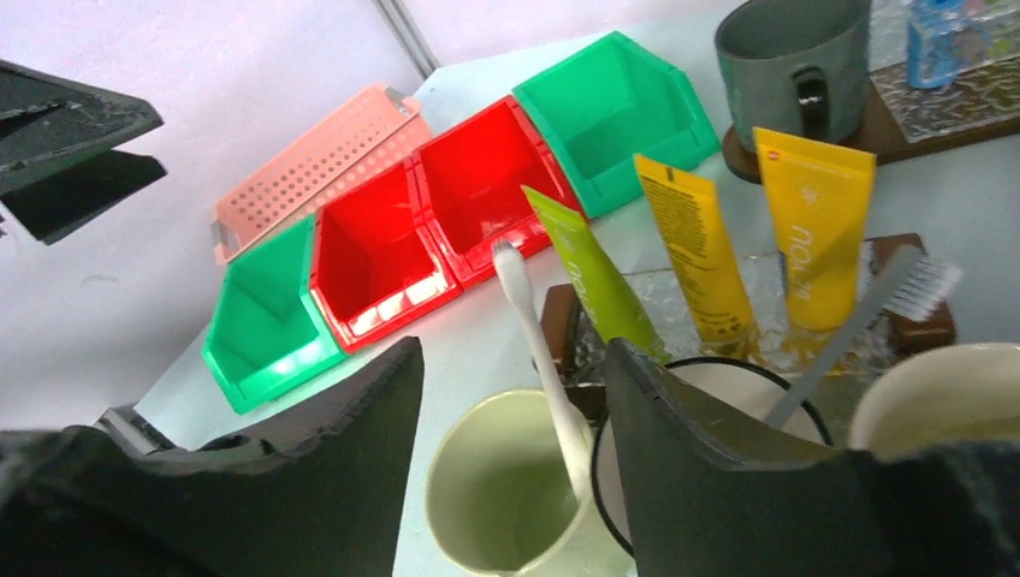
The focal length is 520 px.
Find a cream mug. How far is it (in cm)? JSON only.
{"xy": [517, 493], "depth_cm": 28.6}
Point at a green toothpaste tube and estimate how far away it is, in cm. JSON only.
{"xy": [594, 283], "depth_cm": 25.5}
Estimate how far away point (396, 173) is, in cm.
54.1
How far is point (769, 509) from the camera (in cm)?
5.5
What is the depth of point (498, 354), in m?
0.41
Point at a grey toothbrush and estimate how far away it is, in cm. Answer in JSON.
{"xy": [866, 317], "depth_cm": 16.2}
